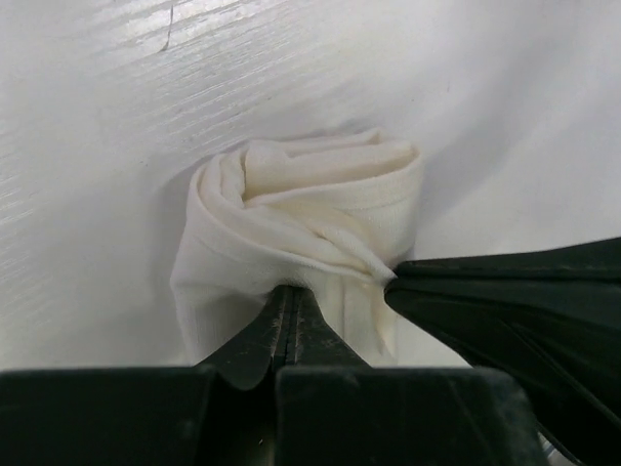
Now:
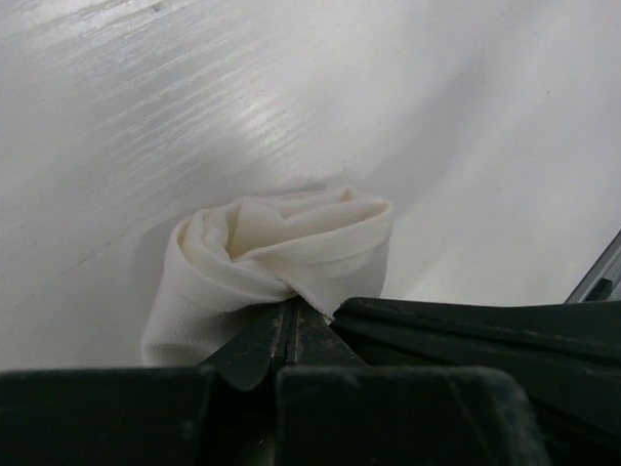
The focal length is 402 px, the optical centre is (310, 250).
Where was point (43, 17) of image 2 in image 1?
out of view
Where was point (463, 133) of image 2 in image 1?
[553, 81]
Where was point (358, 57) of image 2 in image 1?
out of view
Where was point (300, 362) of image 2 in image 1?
on the gripper
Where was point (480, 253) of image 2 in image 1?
[556, 214]
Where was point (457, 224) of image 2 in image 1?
[538, 176]
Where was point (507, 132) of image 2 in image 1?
[594, 91]
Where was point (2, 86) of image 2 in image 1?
out of view
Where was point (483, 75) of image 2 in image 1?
[577, 25]
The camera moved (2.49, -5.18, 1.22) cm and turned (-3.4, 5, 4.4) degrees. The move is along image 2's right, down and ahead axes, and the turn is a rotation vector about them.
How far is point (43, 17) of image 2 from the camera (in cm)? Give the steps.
In image 1: out of view, so can't triangulate
Depth ≈ 8.9 cm
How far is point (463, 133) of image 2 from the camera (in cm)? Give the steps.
In image 1: (553, 81)
Lens distortion: small
Without the rotation = (553, 81) rotated by (3.4, -5, -4.4) degrees = (499, 44)
Disparity in y = 44 - 133 = -89 px
Pixels from centre = 44 - 250 = -206 px
Depth = (focal length × move down - pixels from centre × move ahead) / disparity = (402 × (-5.18) - (-206) × 1.22) / (-89) = (-2082.36 - (-251.32)) / (-89) = -1831.04 / (-89) = 20.6 cm
